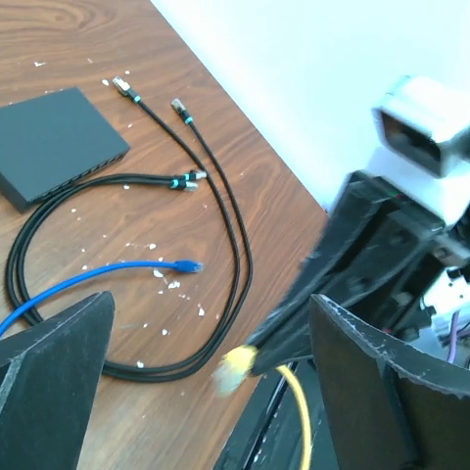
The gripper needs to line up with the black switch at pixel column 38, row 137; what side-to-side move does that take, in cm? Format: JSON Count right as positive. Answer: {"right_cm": -19}
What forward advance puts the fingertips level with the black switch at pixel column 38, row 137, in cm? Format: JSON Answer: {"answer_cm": 26}
